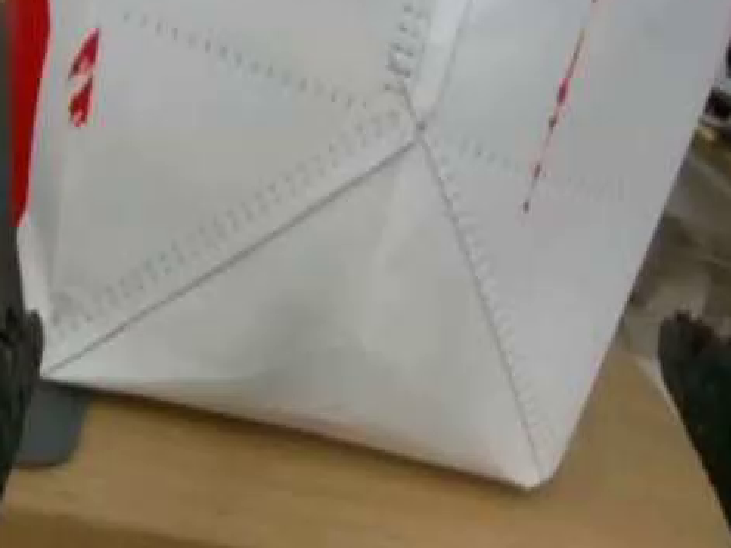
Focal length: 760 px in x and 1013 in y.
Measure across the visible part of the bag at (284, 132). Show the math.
Physical size ≈ 23.1 cm
Opposite edges: (14, 132), (689, 132)
Apparent size = 689 - 14 = 675 px
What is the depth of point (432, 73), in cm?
23.1
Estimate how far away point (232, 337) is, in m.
0.253
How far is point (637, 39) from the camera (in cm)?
23.7
